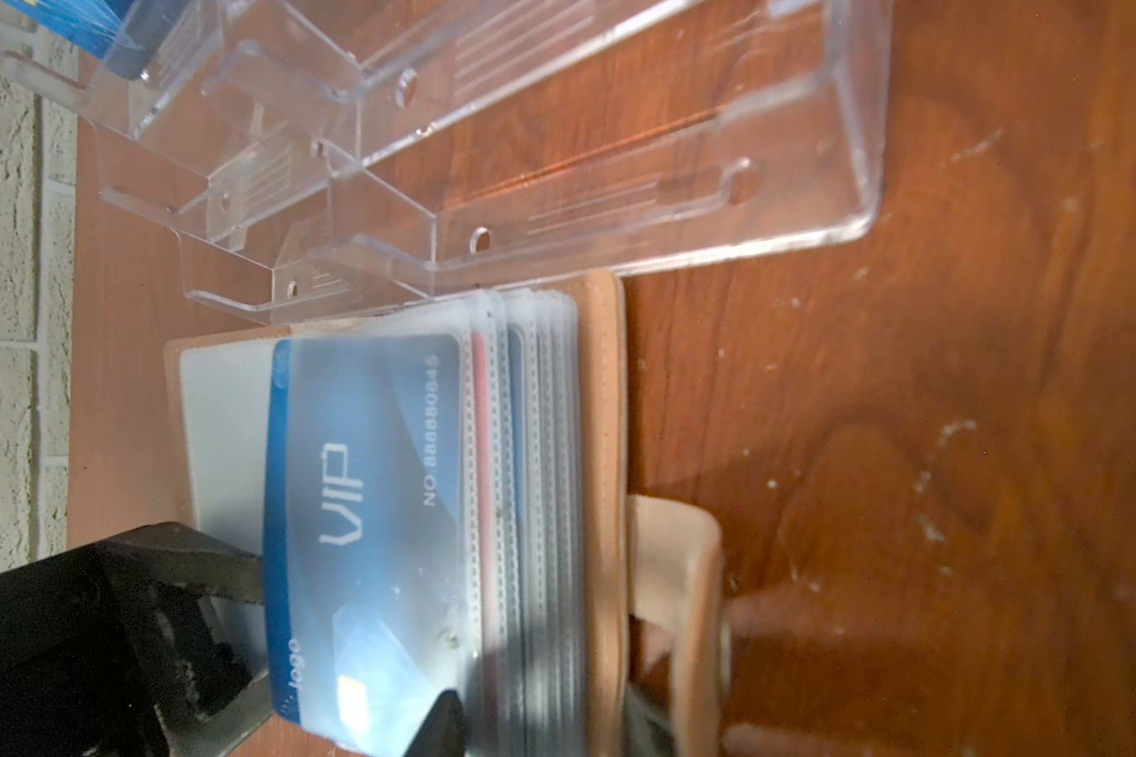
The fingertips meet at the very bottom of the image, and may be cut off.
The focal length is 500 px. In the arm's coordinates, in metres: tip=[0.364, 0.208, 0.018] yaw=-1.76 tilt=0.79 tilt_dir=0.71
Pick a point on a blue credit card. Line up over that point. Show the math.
Blue credit card: at (375, 645)
Where the gripper would land: (553, 719)
Gap right in the image ≈ -0.029 m
Gap up in the image ≈ 0.012 m
Image right, in the arm's axes = (cos(yaw), sin(yaw)) = (cos(-1.76), sin(-1.76)) = (-0.188, -0.982)
Image up, in the arm's axes = (-sin(yaw), cos(yaw)) = (0.982, -0.188)
Move = gap right * image right + gap up * image up = -0.029 * (-0.188, -0.982) + 0.012 * (0.982, -0.188) = (0.017, 0.026) m
New position = tip + move = (0.364, 0.208) + (0.017, 0.026) = (0.381, 0.234) m
Distance to move = sqrt(0.017^2 + 0.026^2) = 0.031 m
Lined up already (within 0.02 m)? 0.031 >= 0.02, so no
